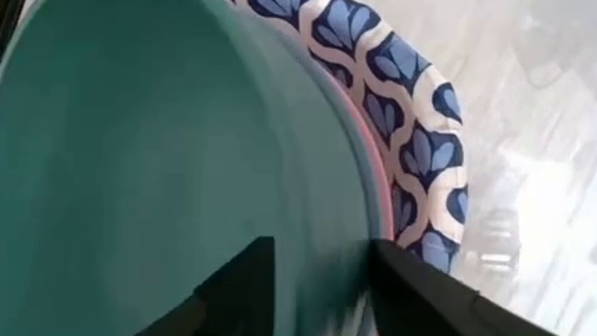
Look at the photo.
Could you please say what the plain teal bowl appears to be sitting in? A bowl with a blue-and-white pattern
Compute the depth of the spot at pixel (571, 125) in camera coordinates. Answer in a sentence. The depth is 0.222 metres.
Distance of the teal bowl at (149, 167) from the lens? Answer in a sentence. I'd estimate 0.175 metres.
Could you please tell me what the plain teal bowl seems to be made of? Probably plastic
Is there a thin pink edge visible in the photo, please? Yes, there is
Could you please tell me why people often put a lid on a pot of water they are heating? A lid keeps the heat in, so the water boils sooner.
